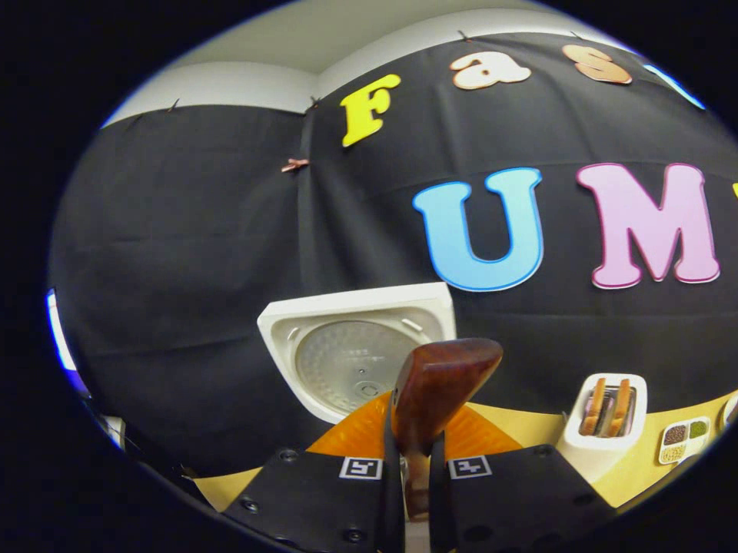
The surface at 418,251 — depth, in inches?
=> approx. 25.3 inches
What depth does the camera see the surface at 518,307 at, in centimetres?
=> approx. 47.1 centimetres
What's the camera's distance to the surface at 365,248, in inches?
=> approx. 29.6 inches
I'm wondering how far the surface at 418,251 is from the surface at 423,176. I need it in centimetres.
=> approx. 23.4 centimetres
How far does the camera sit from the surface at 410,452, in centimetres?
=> approx. 7.9 centimetres
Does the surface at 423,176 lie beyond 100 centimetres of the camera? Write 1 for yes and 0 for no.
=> 0
